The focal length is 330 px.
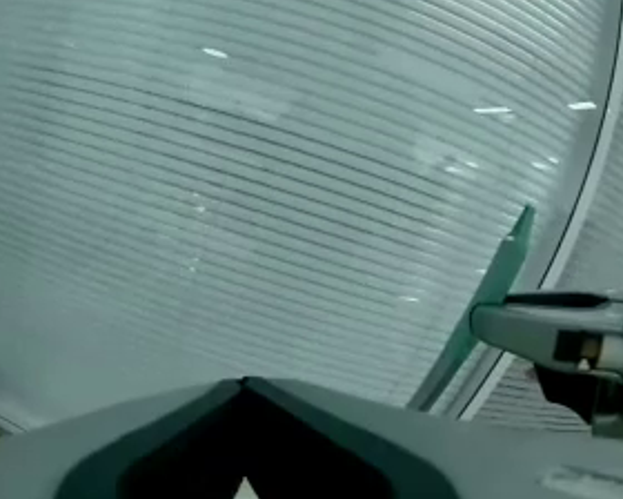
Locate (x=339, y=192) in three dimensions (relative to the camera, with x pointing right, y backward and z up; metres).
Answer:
(0.047, -0.554, 0.093)

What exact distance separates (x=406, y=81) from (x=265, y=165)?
0.865 ft

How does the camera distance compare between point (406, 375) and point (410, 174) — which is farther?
point (406, 375)

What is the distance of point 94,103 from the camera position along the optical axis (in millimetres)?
451

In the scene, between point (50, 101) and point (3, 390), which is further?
point (3, 390)

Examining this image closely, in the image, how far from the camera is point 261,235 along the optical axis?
562 mm

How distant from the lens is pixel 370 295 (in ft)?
2.040

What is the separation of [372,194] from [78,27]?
1.899 ft

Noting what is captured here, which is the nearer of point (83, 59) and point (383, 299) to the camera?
point (83, 59)

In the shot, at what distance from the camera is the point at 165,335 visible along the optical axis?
1.989 ft

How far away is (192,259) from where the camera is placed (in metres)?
0.562

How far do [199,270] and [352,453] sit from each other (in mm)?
544

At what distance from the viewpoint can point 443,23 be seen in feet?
1.560

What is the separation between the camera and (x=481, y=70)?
1.668 ft

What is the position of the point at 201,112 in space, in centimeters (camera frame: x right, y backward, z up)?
(-16.9, -48.3, 21.8)

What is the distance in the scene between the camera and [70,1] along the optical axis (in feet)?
1.255

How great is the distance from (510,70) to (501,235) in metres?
0.291
